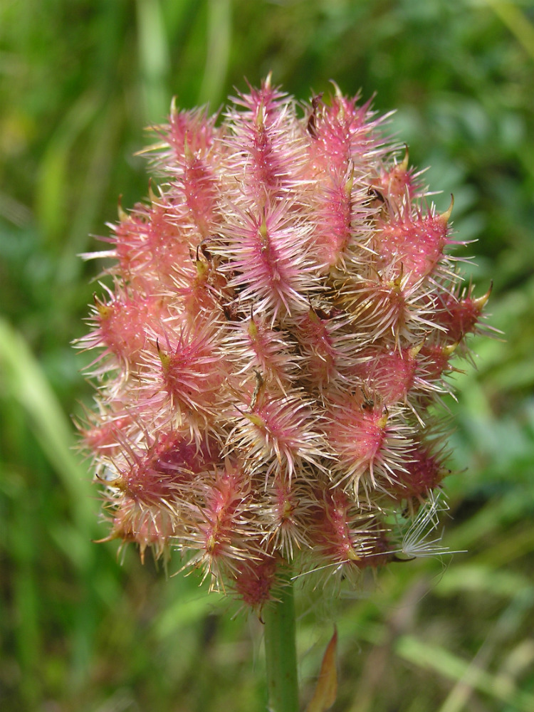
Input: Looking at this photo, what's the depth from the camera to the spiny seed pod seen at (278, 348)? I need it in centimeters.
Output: 9.6 centimeters
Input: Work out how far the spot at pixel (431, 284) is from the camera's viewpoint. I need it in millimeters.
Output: 102 millimeters
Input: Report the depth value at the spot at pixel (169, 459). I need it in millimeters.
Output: 100 millimeters
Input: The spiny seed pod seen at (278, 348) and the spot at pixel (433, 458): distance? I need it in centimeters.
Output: 2.2 centimeters
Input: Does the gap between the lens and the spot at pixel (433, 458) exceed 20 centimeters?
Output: nope
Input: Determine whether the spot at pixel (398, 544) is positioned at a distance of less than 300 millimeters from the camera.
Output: yep
